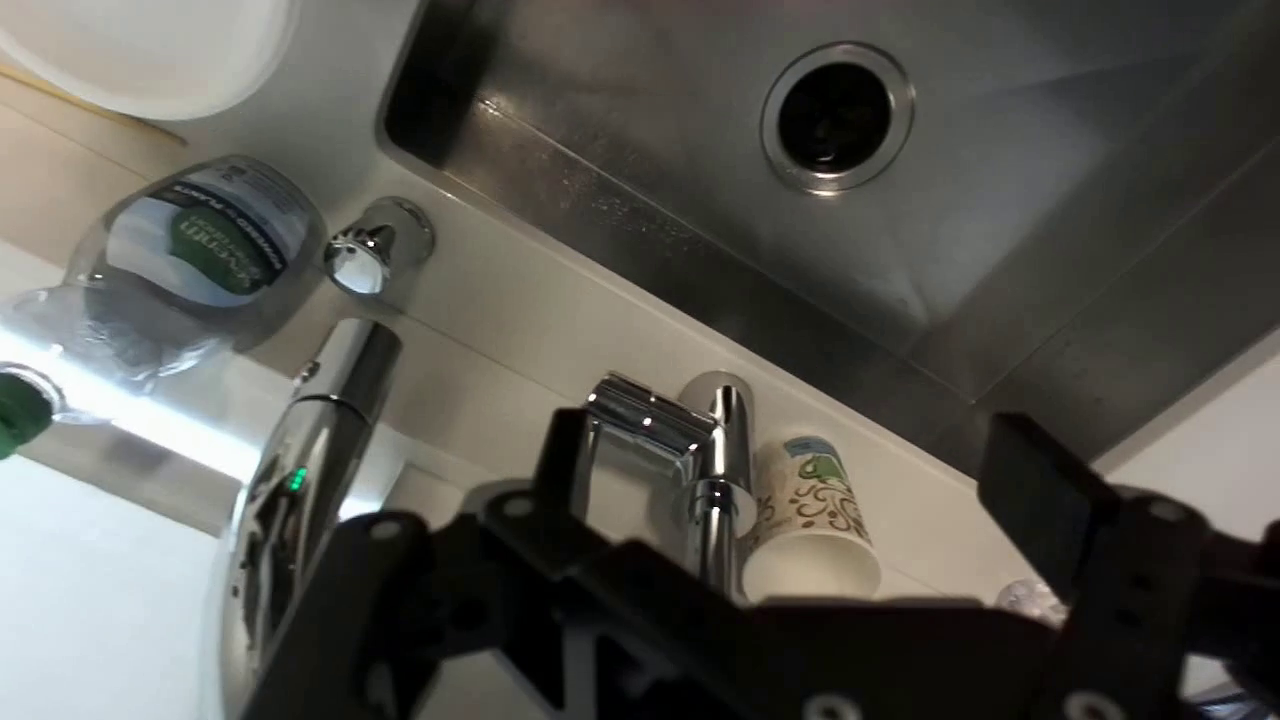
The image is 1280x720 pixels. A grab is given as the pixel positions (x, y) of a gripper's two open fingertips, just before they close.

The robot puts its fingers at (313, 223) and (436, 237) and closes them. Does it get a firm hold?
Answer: No

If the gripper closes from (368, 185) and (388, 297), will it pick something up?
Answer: Yes

